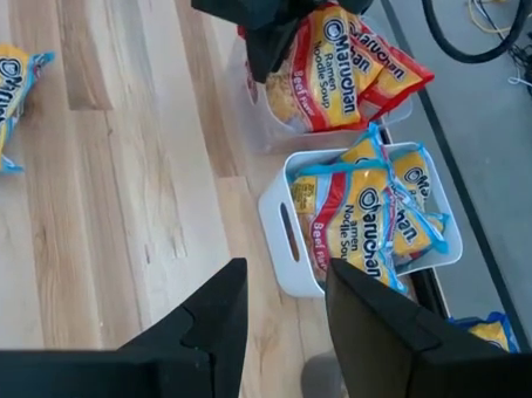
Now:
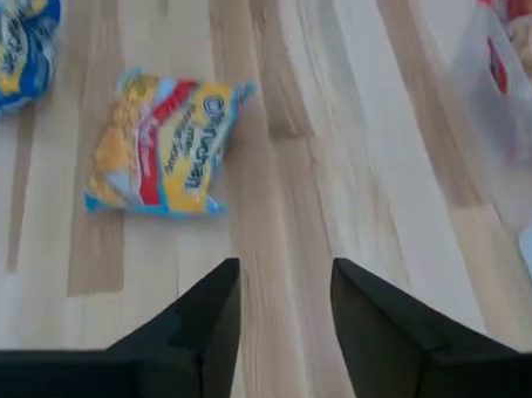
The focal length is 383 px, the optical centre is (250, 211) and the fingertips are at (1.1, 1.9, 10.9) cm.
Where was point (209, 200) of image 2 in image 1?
[5, 159]
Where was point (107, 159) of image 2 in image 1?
out of view
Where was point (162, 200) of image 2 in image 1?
out of view
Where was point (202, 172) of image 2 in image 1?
out of view
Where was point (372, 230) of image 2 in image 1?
[156, 191]
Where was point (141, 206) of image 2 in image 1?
out of view
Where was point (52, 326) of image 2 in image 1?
out of view
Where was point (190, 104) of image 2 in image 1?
out of view
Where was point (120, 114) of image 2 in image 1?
out of view
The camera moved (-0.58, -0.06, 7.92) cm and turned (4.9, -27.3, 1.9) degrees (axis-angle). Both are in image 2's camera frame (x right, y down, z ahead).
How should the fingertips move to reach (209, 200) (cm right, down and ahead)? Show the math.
In image 1: (5, 159)
Lens distortion: small
With the camera's turn undone = (5, 159) rotated by (-4.9, 27.3, -1.9) degrees = (214, 202)
Disparity in x = 214 - 209 = 5 px, too small to triangulate
Depth by eye ≈ 28.7 cm
Right of the camera = (x - centre x) · depth / focal length = (209 - 250) · 28.7 / 383 = -3.1 cm
Down from the camera = (y - centre y) · depth / focal length = (200 - 211) · 28.7 / 383 = -0.8 cm
From the fingertips = (right, down, depth) - fingertips = (-3.1, -0.8, 28.7) - (1.1, 1.9, 10.9) = (-4.2, -2.7, 17.8) cm
Between the fingers? no
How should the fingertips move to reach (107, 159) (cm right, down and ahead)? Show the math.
In image 1: out of view, so can't triangulate
Depth by eye ≈ 30.1 cm
Right of the camera ≈ -11.4 cm
Down from the camera ≈ -4.1 cm
From the fingertips = (right, down, depth) - fingertips = (-11.4, -4.1, 30.1) - (1.1, 1.9, 10.9) = (-12.5, -6.0, 19.2) cm
Between the fingers? no
